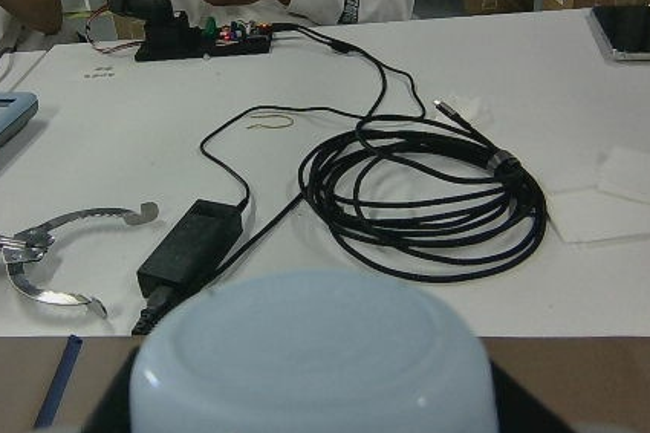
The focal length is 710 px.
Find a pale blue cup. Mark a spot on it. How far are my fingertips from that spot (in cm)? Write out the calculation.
Where the fingertips would meet: at (304, 375), depth: about 16.0 cm
Pale blue cup: at (329, 378), depth: about 11.0 cm
Ahead = object depth - fingertip depth = 11.0 - 16.0 = -5.0 cm
Right of the fingertips: about 0.0 cm
Down from the fingertips: about -1.8 cm
Straight-line distance = sqrt(ahead^2 + right^2 + down^2) = sqrt((-5.0)^2 + 0.0^2 + (-1.8)^2) = 5.3 cm
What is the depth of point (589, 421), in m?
0.364
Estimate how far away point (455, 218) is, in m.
0.628
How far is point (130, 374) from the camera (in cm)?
13.1
